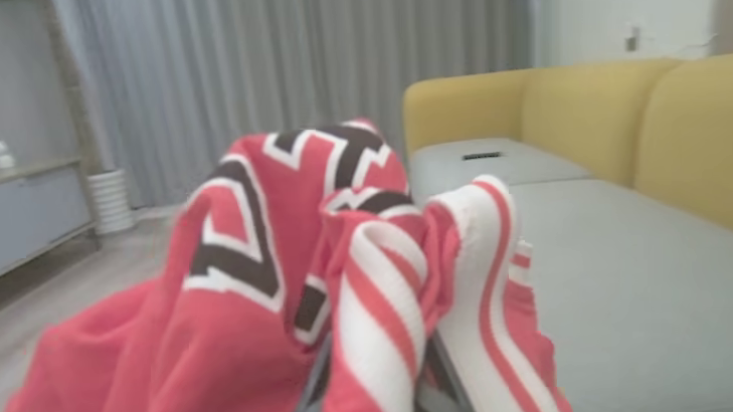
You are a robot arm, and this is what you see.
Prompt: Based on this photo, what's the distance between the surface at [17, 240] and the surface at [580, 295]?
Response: about 228 cm

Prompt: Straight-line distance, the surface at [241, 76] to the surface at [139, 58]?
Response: about 71 cm

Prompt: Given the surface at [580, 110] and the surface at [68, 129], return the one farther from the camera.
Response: the surface at [68, 129]

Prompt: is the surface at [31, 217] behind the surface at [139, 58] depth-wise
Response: no

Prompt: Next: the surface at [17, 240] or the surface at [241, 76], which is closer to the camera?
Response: the surface at [17, 240]

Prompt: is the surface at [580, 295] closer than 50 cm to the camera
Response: no

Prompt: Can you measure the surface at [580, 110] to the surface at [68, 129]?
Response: about 289 cm

